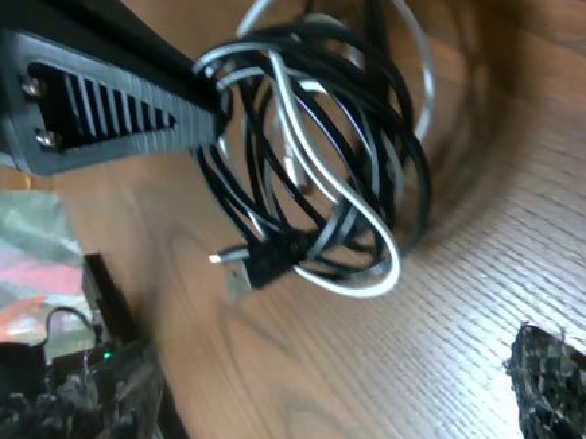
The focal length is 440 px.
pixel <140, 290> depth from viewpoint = 50.7 cm
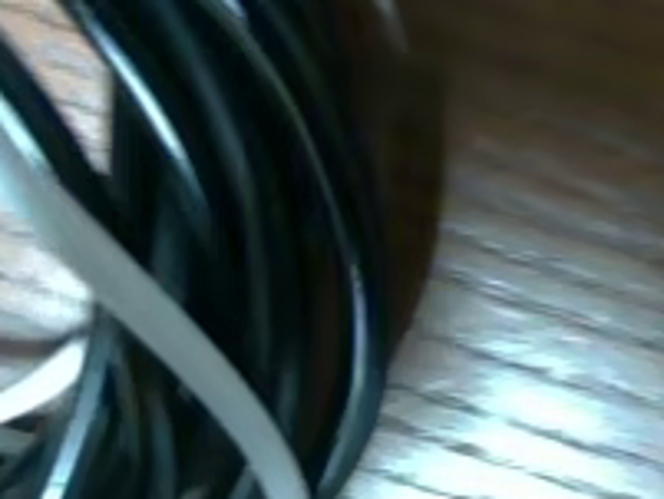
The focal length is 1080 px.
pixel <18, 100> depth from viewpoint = 8.6 cm
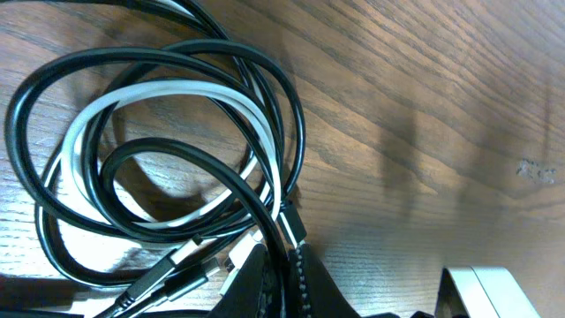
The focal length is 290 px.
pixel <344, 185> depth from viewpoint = 18.1 cm
